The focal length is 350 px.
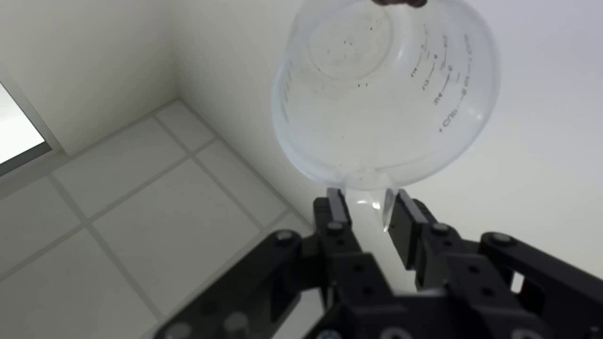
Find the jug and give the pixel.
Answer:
[377,117]

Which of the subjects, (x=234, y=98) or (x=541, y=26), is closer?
(x=541, y=26)

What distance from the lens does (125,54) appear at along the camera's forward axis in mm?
1089

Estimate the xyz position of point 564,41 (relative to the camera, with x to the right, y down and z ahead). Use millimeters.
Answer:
(323, -158, 425)

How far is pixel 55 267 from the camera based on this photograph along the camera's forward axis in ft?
3.859

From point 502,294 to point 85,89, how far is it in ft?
4.183

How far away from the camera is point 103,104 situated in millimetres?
1199

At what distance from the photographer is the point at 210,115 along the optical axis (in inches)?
51.77

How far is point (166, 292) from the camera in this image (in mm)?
1208

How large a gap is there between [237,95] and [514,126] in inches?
30.70

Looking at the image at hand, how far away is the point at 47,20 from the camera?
848 mm

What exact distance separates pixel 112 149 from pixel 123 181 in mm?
141

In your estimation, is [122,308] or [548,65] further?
[122,308]

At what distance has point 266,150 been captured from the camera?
46.58 inches

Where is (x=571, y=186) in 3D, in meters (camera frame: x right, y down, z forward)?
(0.411, 0.024, 0.527)

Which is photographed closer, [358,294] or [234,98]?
[358,294]

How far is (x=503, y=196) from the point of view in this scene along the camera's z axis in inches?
24.51

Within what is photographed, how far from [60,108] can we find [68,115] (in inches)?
1.90
